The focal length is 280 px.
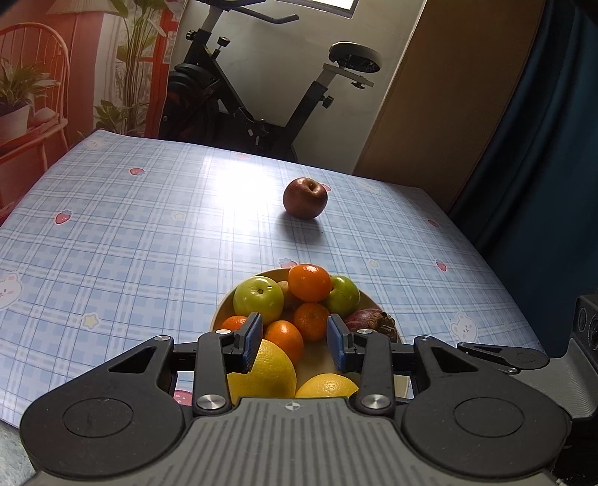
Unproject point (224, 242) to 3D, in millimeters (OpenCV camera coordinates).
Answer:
(-87, -13, 347)

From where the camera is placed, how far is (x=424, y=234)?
1.737 ft

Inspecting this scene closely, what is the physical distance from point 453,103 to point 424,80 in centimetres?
9.9

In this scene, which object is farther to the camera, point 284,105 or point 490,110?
point 284,105

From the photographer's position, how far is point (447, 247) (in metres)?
0.53

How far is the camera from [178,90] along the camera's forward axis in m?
1.02

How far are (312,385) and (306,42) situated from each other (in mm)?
1391

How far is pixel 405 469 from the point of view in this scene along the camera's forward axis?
38 millimetres

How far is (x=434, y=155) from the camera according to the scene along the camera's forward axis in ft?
2.23

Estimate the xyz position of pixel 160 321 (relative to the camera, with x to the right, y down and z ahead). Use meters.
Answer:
(-0.127, 0.065, 0.242)

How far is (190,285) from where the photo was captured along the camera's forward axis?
285mm

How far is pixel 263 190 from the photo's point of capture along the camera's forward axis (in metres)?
0.47

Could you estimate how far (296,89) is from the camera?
121.7cm

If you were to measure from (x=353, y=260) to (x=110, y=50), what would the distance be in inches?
38.53

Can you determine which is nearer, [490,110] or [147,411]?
[147,411]

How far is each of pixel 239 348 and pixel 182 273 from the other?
8.45 inches

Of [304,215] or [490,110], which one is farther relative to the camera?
[490,110]

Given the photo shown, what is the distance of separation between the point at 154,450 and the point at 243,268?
28.8 centimetres

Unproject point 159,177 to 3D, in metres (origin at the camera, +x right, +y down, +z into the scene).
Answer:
(-0.219, -0.125, 0.411)

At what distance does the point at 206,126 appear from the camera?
112.3cm

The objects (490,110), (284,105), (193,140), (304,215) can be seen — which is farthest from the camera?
(284,105)

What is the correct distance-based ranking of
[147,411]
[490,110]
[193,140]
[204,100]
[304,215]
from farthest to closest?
[193,140], [204,100], [490,110], [304,215], [147,411]

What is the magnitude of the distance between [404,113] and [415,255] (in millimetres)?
424
